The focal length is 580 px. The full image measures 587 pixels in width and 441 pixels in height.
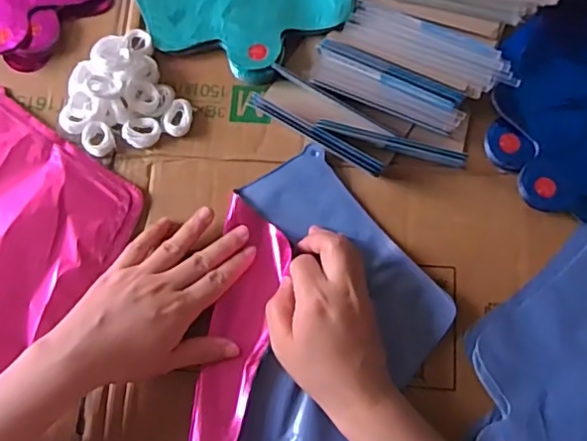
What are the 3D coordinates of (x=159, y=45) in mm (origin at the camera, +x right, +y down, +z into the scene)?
(-112, -144, 486)

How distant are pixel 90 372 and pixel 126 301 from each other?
52 millimetres

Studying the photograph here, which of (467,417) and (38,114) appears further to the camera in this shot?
(38,114)

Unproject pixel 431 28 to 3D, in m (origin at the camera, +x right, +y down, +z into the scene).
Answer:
(0.107, -0.150, 0.476)

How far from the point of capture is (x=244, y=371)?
0.411 metres

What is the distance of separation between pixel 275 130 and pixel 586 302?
0.268m

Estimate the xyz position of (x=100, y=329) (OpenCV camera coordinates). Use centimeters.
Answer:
(-12.8, 7.2, 37.3)

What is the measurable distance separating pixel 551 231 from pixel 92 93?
14.55 inches

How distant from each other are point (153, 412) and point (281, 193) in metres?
0.191

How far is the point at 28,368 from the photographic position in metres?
0.355

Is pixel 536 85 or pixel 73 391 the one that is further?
pixel 536 85

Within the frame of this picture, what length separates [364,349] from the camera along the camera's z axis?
389 mm

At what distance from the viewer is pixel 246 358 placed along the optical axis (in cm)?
41.7

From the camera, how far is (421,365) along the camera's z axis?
1.404 feet

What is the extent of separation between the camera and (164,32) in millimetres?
488

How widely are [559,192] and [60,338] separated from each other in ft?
1.235

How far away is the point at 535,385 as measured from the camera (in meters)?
0.419

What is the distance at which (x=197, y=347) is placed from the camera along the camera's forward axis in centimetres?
40.6

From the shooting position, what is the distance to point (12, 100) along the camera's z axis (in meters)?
0.473

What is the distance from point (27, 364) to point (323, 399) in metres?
0.194

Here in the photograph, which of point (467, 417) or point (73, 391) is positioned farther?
point (467, 417)

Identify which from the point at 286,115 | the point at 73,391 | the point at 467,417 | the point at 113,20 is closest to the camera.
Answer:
the point at 73,391

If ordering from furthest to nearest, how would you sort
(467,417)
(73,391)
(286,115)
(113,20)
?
1. (113,20)
2. (286,115)
3. (467,417)
4. (73,391)
